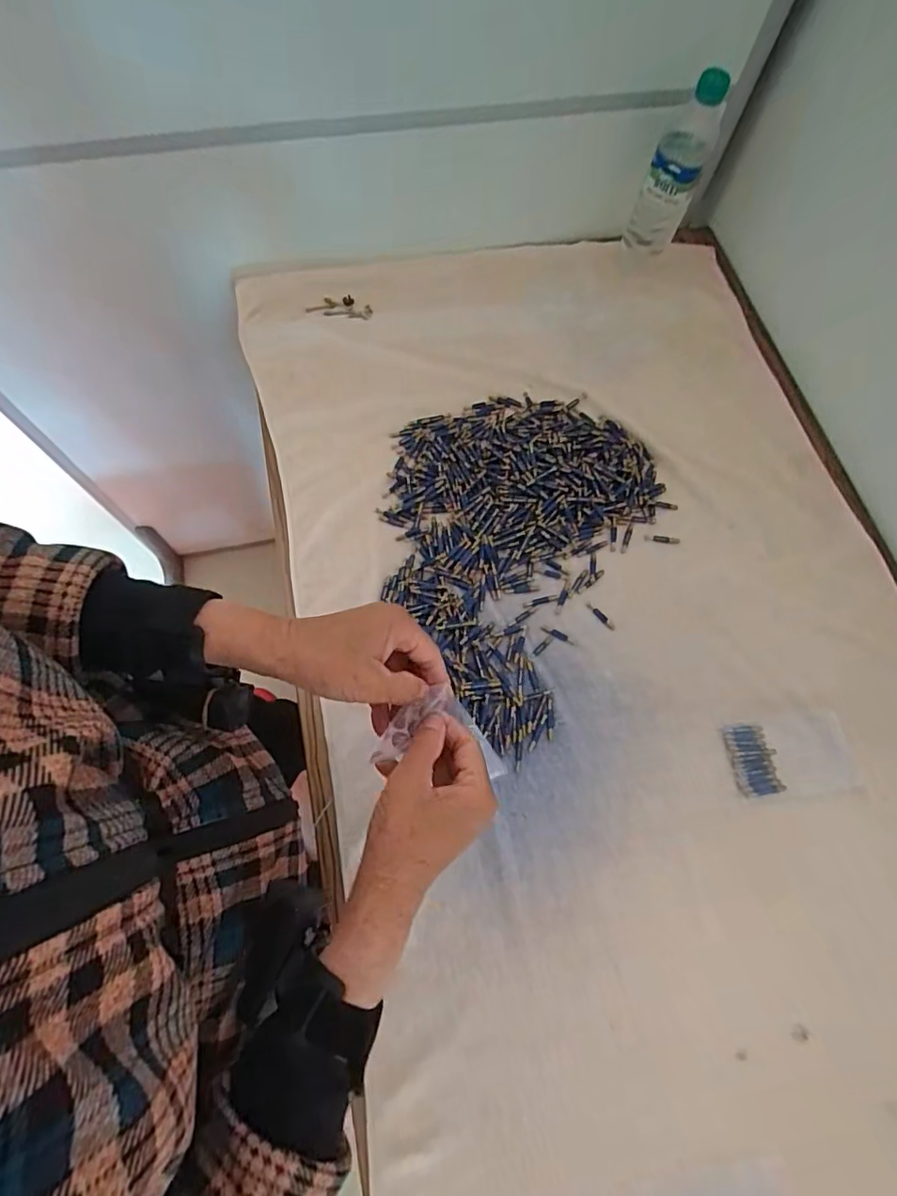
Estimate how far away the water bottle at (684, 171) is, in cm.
70.2
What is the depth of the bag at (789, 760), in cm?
55.7
